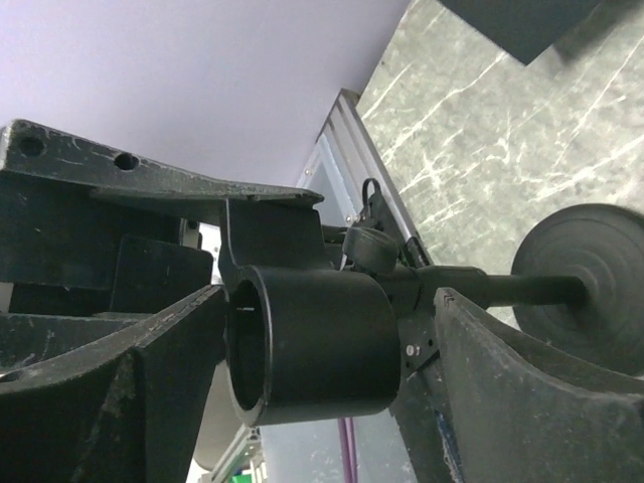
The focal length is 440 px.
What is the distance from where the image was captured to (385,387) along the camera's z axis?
0.126m

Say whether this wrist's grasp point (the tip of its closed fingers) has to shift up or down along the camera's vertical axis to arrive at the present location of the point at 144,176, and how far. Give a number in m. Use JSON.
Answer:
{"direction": "up", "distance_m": 0.045}

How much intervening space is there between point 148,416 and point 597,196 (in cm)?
29.1

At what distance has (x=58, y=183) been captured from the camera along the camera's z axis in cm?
17.7

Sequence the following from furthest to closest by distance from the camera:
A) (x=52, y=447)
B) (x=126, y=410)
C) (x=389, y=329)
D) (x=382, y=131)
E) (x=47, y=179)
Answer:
(x=382, y=131), (x=47, y=179), (x=389, y=329), (x=126, y=410), (x=52, y=447)

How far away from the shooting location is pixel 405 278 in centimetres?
21.1

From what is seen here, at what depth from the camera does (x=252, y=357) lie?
145mm

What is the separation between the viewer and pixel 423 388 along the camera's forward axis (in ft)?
1.317

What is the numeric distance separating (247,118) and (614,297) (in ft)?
1.684

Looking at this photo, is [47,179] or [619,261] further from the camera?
[619,261]

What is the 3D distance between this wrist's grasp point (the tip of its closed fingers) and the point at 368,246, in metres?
0.047

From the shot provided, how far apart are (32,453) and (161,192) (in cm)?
13.1

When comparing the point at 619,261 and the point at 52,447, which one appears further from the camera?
the point at 619,261

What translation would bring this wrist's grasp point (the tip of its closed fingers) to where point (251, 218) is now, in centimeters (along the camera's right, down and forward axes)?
(-3.1, -2.7, 3.1)

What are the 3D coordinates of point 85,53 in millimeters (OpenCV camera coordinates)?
(-277, -220, 521)

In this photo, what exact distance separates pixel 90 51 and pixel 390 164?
1.231 ft

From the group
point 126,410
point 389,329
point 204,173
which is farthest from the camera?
point 204,173

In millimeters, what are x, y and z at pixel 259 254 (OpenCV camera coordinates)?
(-25, 5, 174)

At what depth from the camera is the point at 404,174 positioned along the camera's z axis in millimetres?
473

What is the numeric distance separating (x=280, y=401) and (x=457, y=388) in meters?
0.048

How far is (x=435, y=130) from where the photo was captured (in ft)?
1.418

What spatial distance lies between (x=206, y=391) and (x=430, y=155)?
360 millimetres

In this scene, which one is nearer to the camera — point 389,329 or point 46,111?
point 389,329

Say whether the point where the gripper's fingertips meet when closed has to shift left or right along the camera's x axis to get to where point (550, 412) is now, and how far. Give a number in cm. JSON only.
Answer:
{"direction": "right", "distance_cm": 3.2}

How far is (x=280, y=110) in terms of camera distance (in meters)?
0.624

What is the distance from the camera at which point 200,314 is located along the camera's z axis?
0.127m

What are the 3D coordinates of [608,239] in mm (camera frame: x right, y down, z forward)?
(174, -1, 255)
